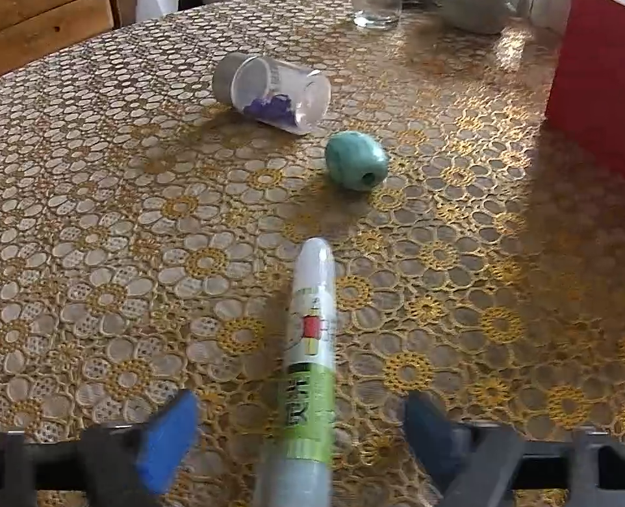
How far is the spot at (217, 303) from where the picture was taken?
197 mm

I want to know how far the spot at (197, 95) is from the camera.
331 mm

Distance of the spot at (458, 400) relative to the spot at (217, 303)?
103 mm

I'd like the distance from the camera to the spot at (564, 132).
303 mm

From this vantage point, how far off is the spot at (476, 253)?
219 mm

